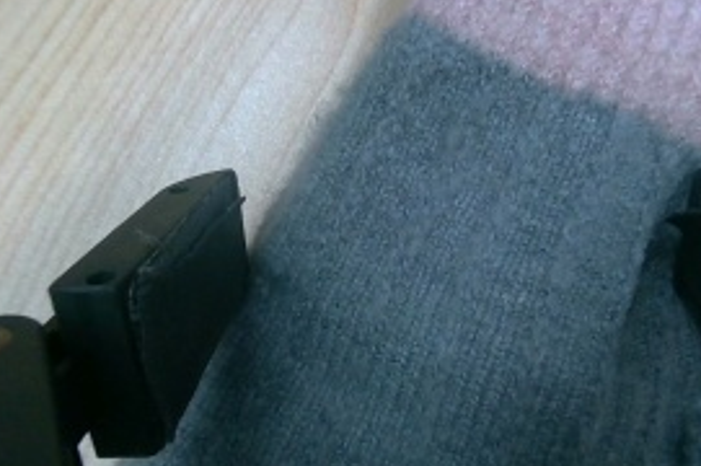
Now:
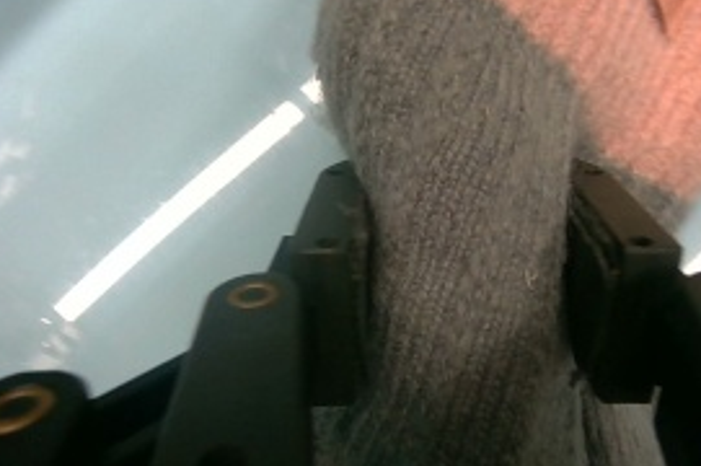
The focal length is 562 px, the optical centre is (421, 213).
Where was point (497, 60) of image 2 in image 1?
moved
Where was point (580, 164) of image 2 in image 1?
moved
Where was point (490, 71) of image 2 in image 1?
moved
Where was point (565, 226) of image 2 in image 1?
moved
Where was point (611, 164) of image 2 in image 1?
moved
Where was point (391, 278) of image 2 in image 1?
moved
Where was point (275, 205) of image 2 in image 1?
out of view
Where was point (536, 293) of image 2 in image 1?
moved
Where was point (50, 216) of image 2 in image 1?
out of view
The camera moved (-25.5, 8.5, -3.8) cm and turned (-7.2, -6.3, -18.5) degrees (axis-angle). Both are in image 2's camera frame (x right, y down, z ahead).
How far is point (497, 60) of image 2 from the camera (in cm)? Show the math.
Same point in image 1: it moved, so can't triangulate
Estimated depth ≈ 8.9 cm
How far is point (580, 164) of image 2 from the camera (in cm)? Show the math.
Same point in image 1: it moved, so can't triangulate
Estimated depth ≈ 10.0 cm
